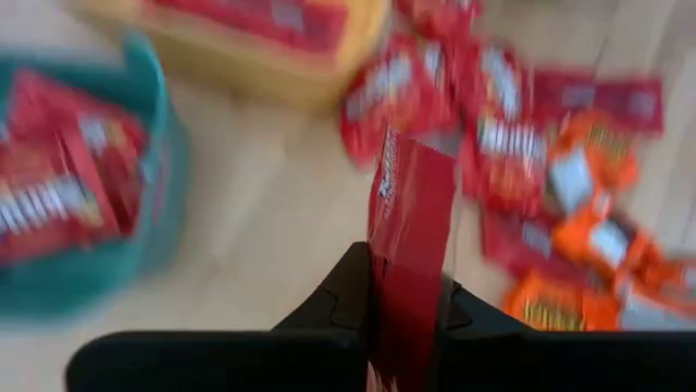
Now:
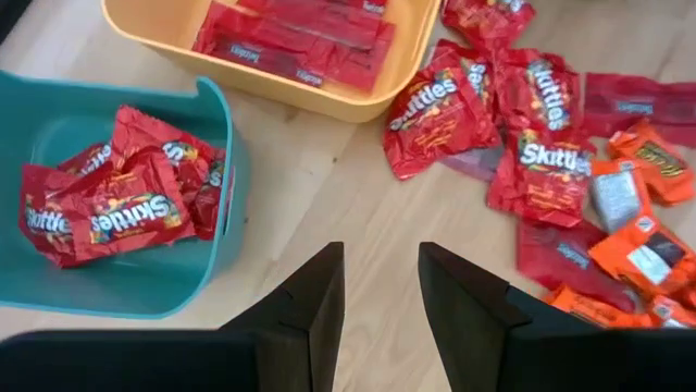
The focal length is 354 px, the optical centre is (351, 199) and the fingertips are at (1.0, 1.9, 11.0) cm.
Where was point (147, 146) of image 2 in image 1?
[57, 122]
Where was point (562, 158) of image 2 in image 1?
[520, 143]
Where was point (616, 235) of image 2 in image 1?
[574, 218]
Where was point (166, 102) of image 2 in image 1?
[87, 71]
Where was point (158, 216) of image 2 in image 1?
[70, 208]
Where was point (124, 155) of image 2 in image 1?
[24, 131]
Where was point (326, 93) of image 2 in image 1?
[275, 63]
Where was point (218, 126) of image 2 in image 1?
[150, 103]
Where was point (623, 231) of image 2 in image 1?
[580, 213]
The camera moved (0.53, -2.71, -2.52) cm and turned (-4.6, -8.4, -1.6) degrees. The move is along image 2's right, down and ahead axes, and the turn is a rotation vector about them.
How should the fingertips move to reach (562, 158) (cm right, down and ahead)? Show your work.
Match in image 1: (520, 143)
Lens distortion: small
With the camera's turn undone = (520, 143) rotated by (4.6, 8.4, 1.6) degrees = (595, 113)
Parallax in y = 113 - 158 = -45 px
Pixels from centre = 113 - 199 = -86 px
Depth = (focal length · move down - pixels from centre · move ahead) / parallax = (354 · (-2.71) - (-86) · (-2.52)) / (-45) = (-959.34 - 216.72) / (-45) = -1176.06 / (-45) = 26.1 cm
Right of the camera ≈ 15.7 cm
Down from the camera ≈ -3.1 cm
From the fingertips = (right, down, depth) - fingertips = (15.7, -3.1, 26.1) - (1.0, 1.9, 11.0) = (14.7, -5.0, 15.1) cm
Between the fingers? no
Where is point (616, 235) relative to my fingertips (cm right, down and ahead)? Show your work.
Match in image 1: (574, 218)
Lens distortion: small
With the camera's turn undone = (574, 218) rotated by (4.6, 8.4, 1.6) degrees = (654, 198)
Parallax in x = 654 - 616 = 38 px
Pixels from centre = 654 - 351 = 303 px
Depth = (focal length · move right - pixels from centre · move ahead) / parallax = (354 · 0.53 - 303 · (-2.52)) / 38 = (187.62 - (-763.56)) / 38 = 951.18 / 38 = 25.0 cm
Right of the camera ≈ 19.0 cm
Down from the camera ≈ 2.6 cm
From the fingertips = (right, down, depth) - fingertips = (19.0, 2.6, 25.0) - (1.0, 1.9, 11.0) = (18.0, 0.7, 14.0) cm
Between the fingers? no
